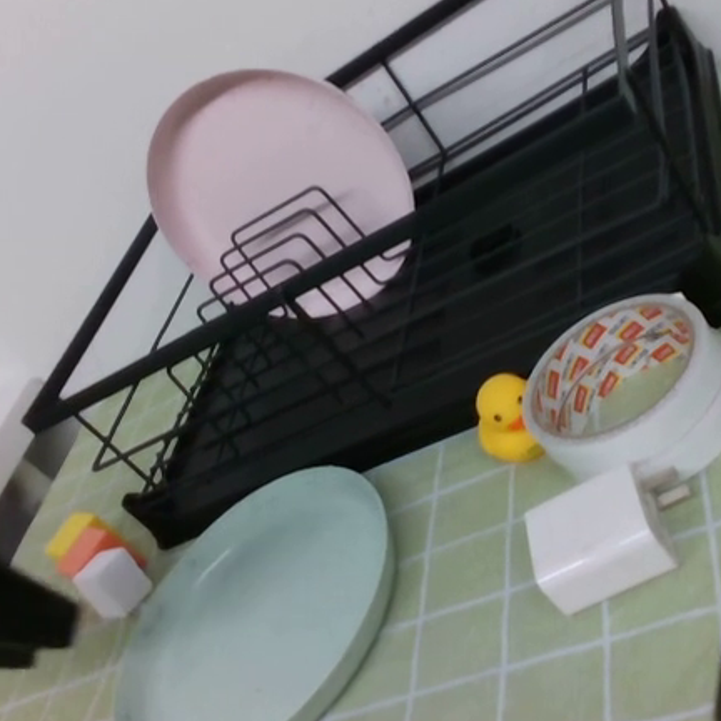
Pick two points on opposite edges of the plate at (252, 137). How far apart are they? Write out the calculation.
Real size ~ 16.5 cm
Opposite edges: (159, 226), (366, 115)
Size in the image = sqrt((366 - 159)**2 + (226 - 115)**2) = 235 px
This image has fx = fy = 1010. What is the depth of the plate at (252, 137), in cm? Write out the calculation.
Depth = focal length * real size / size in the image = 1010 * 16.5 / 235 = 70.9 cm
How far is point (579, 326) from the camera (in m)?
0.497
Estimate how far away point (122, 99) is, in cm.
78.3
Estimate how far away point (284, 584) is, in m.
0.537
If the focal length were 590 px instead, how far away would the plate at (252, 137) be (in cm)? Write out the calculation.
Depth = focal length * real size / size in the image = 590 * 16.5 / 235 = 41.4 cm
